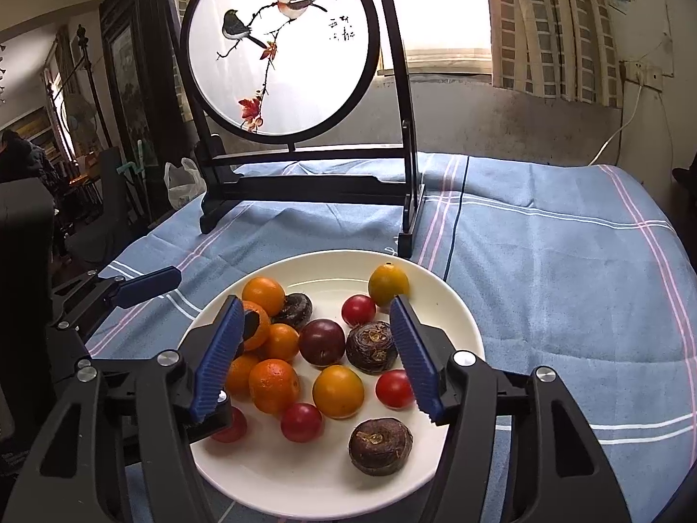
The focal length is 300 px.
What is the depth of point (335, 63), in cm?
33.2
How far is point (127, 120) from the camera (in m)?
1.494
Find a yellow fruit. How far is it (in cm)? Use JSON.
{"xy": [338, 391], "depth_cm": 17.8}
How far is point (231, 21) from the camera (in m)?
0.333
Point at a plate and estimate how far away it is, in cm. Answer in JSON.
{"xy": [292, 475], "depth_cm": 15.0}
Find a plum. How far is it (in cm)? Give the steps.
Position in the image: (322, 341)
Opposite edges: (298, 343), (345, 343)
Span in pixels = 345 − 298 = 47 px
Actual span ≈ 3.7 cm
Depth = focal length × actual span / span in pixels = 300 × 3.7 / 47 = 23.6 cm
